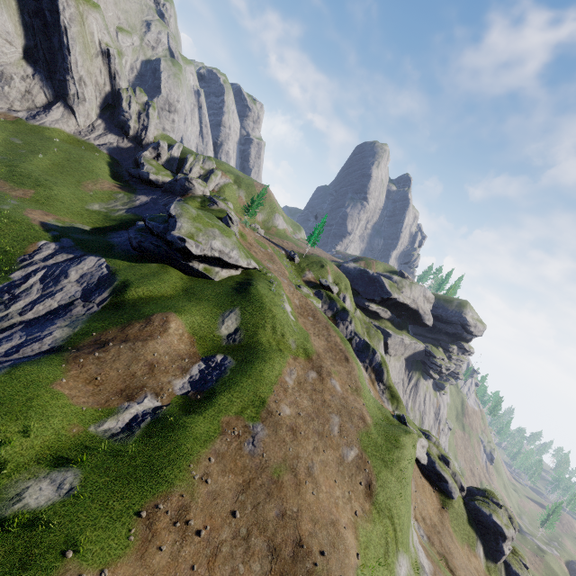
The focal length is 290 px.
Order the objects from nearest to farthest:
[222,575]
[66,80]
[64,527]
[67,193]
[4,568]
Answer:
[4,568]
[64,527]
[222,575]
[67,193]
[66,80]

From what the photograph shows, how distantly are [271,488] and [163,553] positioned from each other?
6.19 metres

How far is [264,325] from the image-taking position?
3077cm

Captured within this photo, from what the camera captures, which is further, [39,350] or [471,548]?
[471,548]

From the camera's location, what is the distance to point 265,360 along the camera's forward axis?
26.3m

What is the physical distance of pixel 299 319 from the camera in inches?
1487

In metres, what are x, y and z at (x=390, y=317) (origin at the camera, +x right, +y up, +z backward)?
(25.58, -7.33, -72.12)

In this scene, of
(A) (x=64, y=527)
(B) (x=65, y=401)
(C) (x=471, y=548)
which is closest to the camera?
(A) (x=64, y=527)

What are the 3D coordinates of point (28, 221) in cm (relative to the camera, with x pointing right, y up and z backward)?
(-3102, 790, -3441)

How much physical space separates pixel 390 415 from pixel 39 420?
30.9m

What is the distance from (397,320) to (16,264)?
242 feet

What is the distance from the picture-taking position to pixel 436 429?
78.9 m

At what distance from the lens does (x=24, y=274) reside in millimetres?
29297

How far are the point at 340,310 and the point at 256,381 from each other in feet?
99.1

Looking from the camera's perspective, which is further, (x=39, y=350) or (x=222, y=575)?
(x=39, y=350)

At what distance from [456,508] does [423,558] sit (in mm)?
13688

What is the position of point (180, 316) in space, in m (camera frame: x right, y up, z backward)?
(-10.30, -2.71, -27.58)

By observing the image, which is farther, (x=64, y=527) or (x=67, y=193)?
(x=67, y=193)

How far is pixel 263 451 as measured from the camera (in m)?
18.7

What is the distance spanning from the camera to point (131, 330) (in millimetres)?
24734

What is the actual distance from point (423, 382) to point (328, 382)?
60356mm

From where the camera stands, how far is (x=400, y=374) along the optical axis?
236 feet

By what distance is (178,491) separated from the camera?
14.6m
